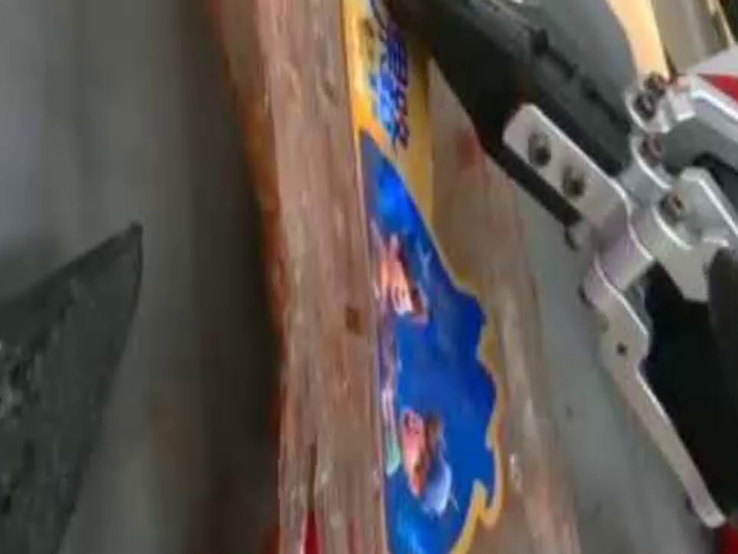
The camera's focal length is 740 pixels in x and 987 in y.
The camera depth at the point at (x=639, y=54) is 64.5cm.
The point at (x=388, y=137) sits 15.0cm from the camera.
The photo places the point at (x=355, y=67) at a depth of 14.3cm.
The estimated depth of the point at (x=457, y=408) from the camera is 15.3cm.
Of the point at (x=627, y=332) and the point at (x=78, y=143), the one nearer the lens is the point at (x=78, y=143).
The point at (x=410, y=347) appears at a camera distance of 14.2cm.
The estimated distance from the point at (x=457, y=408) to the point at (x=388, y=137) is 4.4cm.
